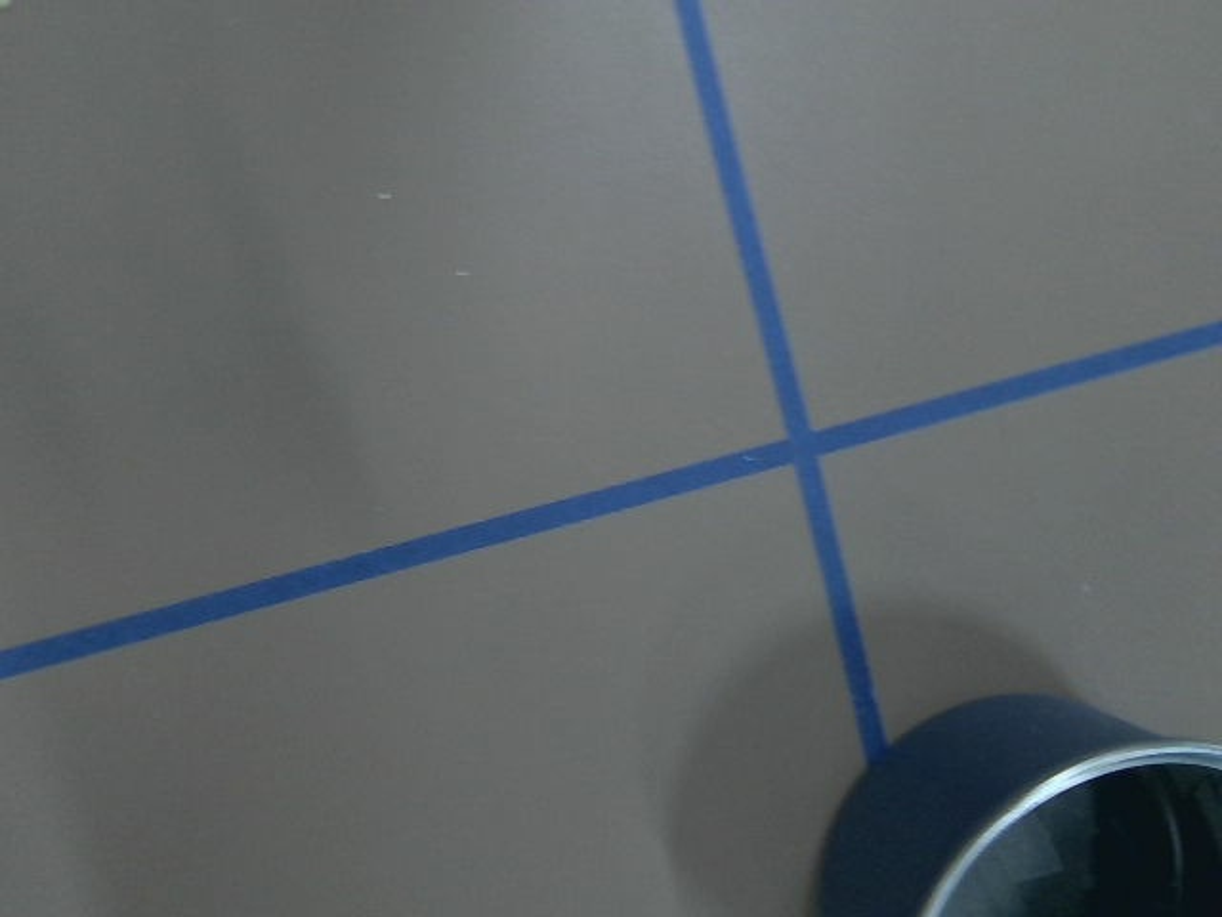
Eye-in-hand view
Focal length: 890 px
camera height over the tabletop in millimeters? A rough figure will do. It's 339 mm up.
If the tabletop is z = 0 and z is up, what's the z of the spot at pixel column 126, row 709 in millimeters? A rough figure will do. It's 0 mm up.
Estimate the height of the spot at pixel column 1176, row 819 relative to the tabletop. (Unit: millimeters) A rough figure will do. Its height is 20 mm.
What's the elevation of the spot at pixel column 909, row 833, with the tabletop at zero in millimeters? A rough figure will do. It's 52 mm up.
